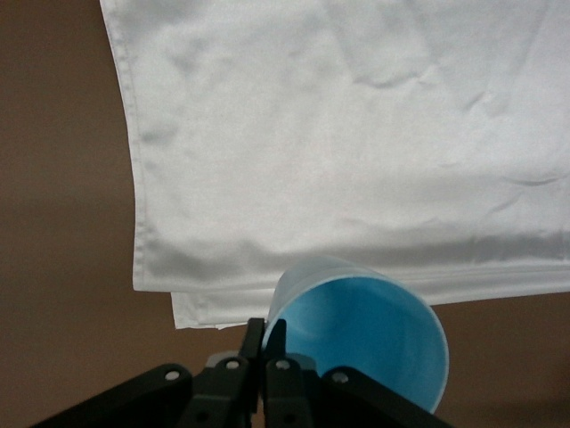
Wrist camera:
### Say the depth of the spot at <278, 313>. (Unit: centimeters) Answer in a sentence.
Along the camera's viewing axis, the spot at <278, 313> is 13.8 centimeters out.

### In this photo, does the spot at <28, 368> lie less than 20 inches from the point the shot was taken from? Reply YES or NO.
YES

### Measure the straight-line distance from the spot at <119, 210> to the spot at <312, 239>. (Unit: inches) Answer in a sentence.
Going straight from the spot at <119, 210> to the spot at <312, 239> covers 7.8 inches.

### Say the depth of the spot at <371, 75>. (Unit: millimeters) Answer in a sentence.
Measured from the camera, the spot at <371, 75> is 333 millimeters away.

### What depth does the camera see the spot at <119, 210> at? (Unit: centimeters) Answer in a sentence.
From where the picture was taken, the spot at <119, 210> is about 35.1 centimeters away.

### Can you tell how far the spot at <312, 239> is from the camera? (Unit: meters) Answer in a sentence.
In camera coordinates, the spot at <312, 239> has a depth of 0.349 meters.

